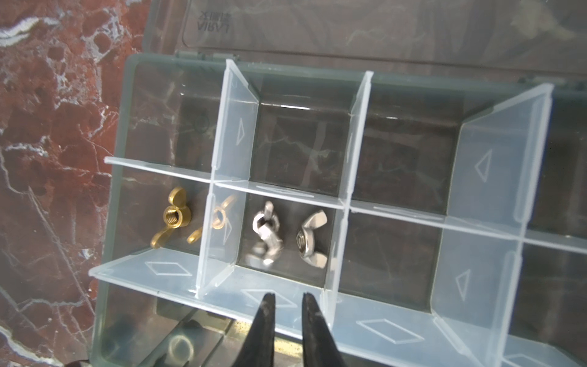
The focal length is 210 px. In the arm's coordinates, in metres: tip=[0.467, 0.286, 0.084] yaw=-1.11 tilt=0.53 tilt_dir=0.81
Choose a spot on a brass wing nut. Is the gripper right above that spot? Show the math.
Brass wing nut: pixel (173, 219)
Going straight down, the gripper lands at: (300, 256)
Error right in the image ≈ -0.105 m
Error up in the image ≈ 0.025 m
Image right, in the arm's axes = (cos(yaw), sin(yaw)) = (cos(-1.11), sin(-1.11)) = (0.445, -0.896)
Image up, in the arm's axes = (-sin(yaw), cos(yaw)) = (0.896, 0.445)
Move = error right × image right + error up × image up = -0.105 × (0.445, -0.896) + 0.025 × (0.896, 0.445) = (-0.024, 0.105) m
Goal = tip + move = (0.467, 0.286) + (-0.024, 0.105) = (0.443, 0.391) m
Distance to move = √((-0.024)² + 0.105²) = 0.108 m
Lined up (within 0.02 m)? 0.108 ≥ 0.02, so no
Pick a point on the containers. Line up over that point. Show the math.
Containers: pixel (286, 232)
Going straight down, the gripper lands at: (300, 256)
Error right in the image ≈ -0.012 m
Error up in the image ≈ 0.017 m
Image right, in the arm's axes = (cos(yaw), sin(yaw)) = (cos(-1.11), sin(-1.11)) = (0.445, -0.896)
Image up, in the arm's axes = (-sin(yaw), cos(yaw)) = (0.896, 0.445)
Move = error right × image right + error up × image up = -0.012 × (0.445, -0.896) + 0.017 × (0.896, 0.445) = (0.010, 0.018) m
Goal = tip + move = (0.467, 0.286) + (0.010, 0.018) = (0.477, 0.304) m
Distance to move = √(0.010² + 0.018²) = 0.021 m
Lined up already (within 0.02 m)? 0.021 ≥ 0.02, so no
